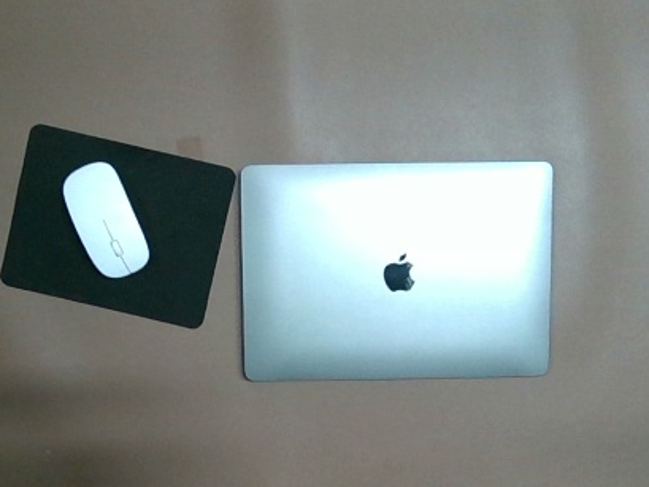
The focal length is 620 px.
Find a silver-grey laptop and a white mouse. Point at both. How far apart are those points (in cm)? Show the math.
Silver-grey laptop: pixel (387, 270), depth ≈ 60.2 cm
White mouse: pixel (97, 202), depth ≈ 58.5 cm
Gap in the image plane ≈ 28.7 cm
Depth gap = 60.2 - 58.5 = 1.7 cm
Total distance = √(gap in the image plane² + depth gap²) = √(28.7² + 1.7²) = 28.8 cm
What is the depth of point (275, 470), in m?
0.625
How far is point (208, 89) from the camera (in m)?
0.594
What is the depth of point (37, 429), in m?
0.624
